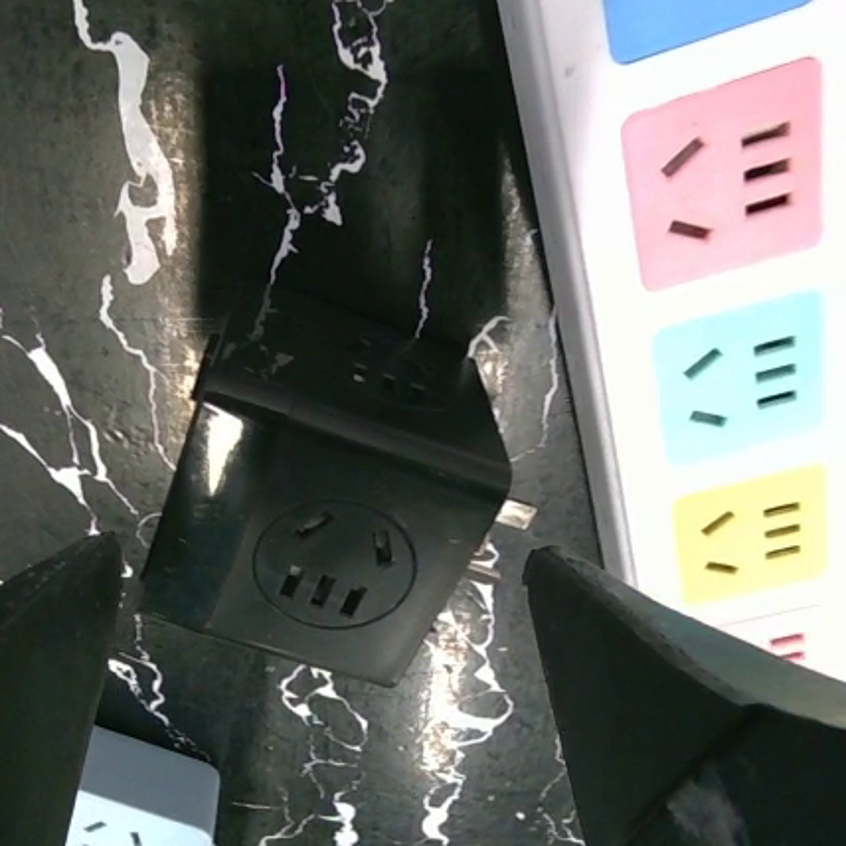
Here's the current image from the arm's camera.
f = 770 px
1. If the wrist camera rolled 180 degrees about its lens axis, on which side of the pink charger block at pixel 724,184 would the black cube socket appear, left or right?
Right
2. Going by the picture, should the white power strip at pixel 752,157 be shifted left or right to make it more off-centre?
Right
3. Gripper shoves the white power strip sideways, camera view: which way does it go, right or left?
Right
4. Taking horizontal pixel position as a number rising toward the right, does the black cube socket score lower than the pink charger block at pixel 724,184?
Yes
